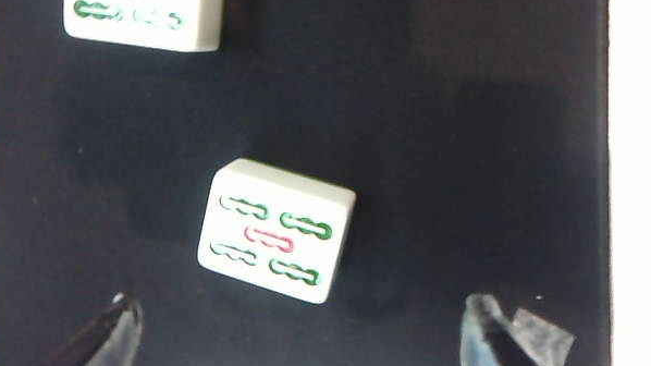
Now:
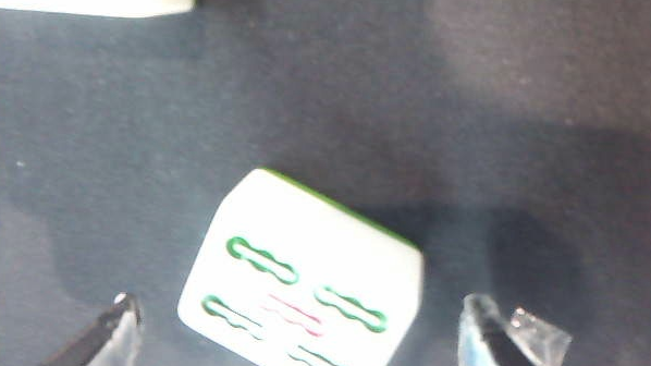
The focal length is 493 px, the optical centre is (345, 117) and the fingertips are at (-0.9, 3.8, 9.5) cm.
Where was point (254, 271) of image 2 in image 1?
[240, 215]
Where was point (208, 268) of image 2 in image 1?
[212, 222]
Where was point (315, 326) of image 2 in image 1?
[285, 244]
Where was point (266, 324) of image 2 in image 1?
[254, 252]
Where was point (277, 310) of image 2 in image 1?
[259, 240]
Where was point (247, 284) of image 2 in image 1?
[238, 226]
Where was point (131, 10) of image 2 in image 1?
[175, 47]
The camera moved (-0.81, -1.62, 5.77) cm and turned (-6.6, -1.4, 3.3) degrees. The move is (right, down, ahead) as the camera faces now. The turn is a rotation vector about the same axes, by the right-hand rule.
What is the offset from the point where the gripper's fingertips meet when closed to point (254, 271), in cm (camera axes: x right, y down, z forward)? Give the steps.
In image 1: (240, 215)
Lens distortion: small
With the camera's turn undone = (240, 215) rotated by (6.6, 1.4, -3.3) degrees = (258, 162)
Parallax in y = 162 - 271 = -109 px
Pixels from centre = 162 - 117 = 45 px
Depth = (focal length * move down - pixels from centre * move ahead) / parallax = (493 * (-1.62) - 45 * 5.77) / (-109) = (-798.66 - 259.65) / (-109) = -1058.31 / (-109) = 9.7 cm
Right of the camera = (x - centre x) * depth / focal length = (254 - 345) * 9.7 / 493 = -1.8 cm
Down from the camera = (y - centre y) * depth / focal length = (271 - 117) * 9.7 / 493 = 3.0 cm
From the fingertips = (right, down, depth) - fingertips = (-1.8, 3.0, 9.7) - (-0.9, 3.8, 9.5) = (-0.9, -0.8, 0.2) cm
Between the fingers? maybe
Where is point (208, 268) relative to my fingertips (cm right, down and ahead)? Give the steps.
In image 1: (212, 222)
Lens distortion: small
With the camera's turn undone = (212, 222) rotated by (6.6, 1.4, -3.3) degrees = (232, 170)
Parallax in y = 170 - 268 = -98 px
Pixels from centre = 170 - 117 = 53 px
Depth = (focal length * move down - pixels from centre * move ahead) / parallax = (493 * (-1.62) - 53 * 5.77) / (-98) = (-798.66 - 305.81) / (-98) = -1104.47 / (-98) = 11.3 cm
Right of the camera = (x - centre x) * depth / focal length = (208 - 345) * 11.3 / 493 = -3.1 cm
Down from the camera = (y - centre y) * depth / focal length = (268 - 117) * 11.3 / 493 = 3.5 cm
From the fingertips = (right, down, depth) - fingertips = (-3.1, 3.5, 11.3) - (-0.9, 3.8, 9.5) = (-2.2, -0.3, 1.8) cm
Between the fingers? no
